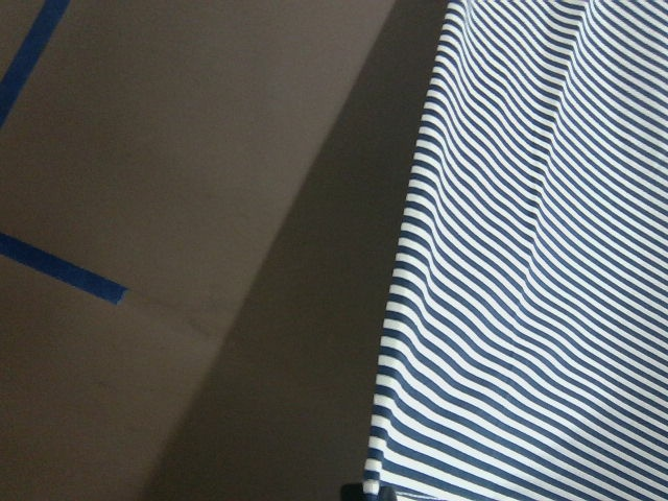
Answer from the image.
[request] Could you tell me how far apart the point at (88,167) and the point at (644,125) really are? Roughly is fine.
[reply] 0.33 m
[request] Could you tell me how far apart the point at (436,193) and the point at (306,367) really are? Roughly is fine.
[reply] 0.12 m
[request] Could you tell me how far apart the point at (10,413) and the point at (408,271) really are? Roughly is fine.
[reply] 0.22 m
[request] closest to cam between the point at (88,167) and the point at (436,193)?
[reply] The point at (436,193)
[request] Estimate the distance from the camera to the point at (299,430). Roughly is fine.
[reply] 0.27 m
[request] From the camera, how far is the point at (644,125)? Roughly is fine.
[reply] 0.30 m
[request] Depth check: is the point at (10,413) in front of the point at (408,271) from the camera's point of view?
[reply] No
